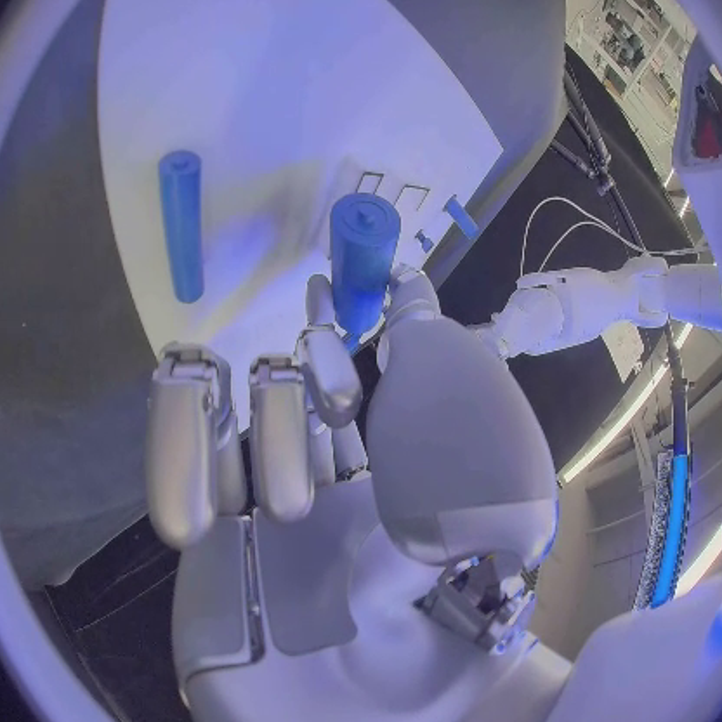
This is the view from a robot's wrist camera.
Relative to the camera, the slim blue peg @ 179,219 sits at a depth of 6 cm.
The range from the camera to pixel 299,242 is 13 cm.
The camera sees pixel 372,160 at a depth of 12 cm.
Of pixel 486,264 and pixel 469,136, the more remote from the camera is pixel 486,264.
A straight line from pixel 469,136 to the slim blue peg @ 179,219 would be 22 cm long.
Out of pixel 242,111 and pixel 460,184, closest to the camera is pixel 242,111.
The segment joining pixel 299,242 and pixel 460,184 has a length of 20 cm.
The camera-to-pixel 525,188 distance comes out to 49 cm.
